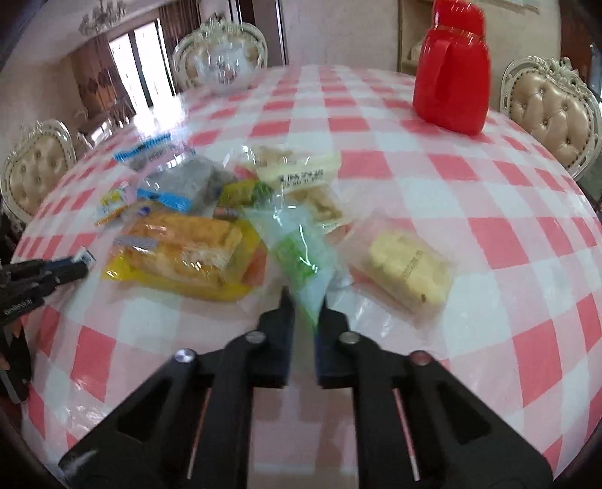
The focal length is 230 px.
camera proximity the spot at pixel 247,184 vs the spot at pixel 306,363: the spot at pixel 306,363
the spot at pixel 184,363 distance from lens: 6.1 cm
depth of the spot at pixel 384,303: 12.9 cm
